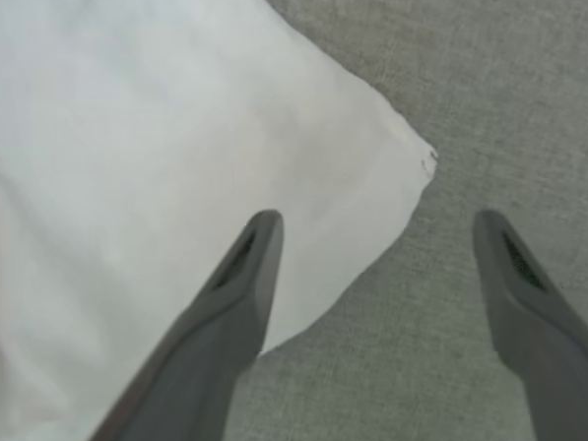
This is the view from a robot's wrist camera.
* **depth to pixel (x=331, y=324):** 14.0cm
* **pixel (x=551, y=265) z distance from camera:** 14.1cm
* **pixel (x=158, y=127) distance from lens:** 12.6cm
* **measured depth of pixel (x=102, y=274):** 13.1cm
